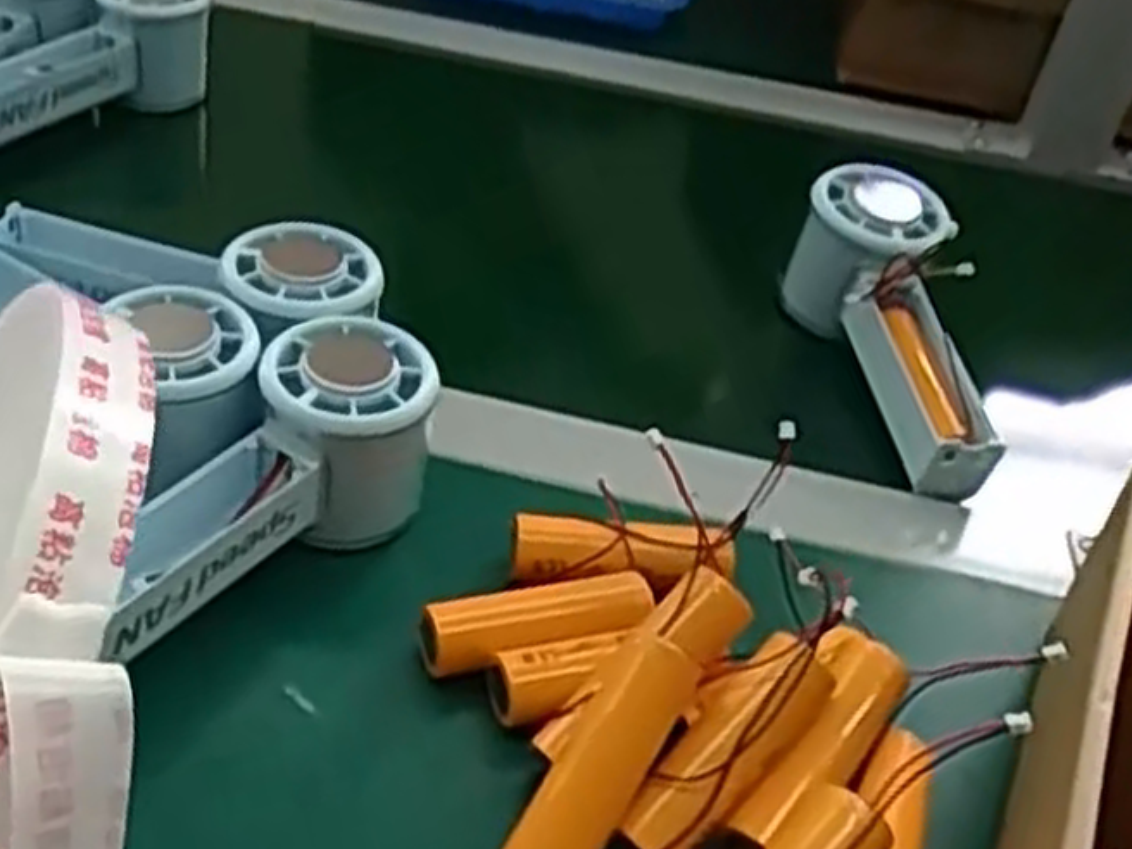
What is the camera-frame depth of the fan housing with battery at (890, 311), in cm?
54.3
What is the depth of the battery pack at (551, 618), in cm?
41.2
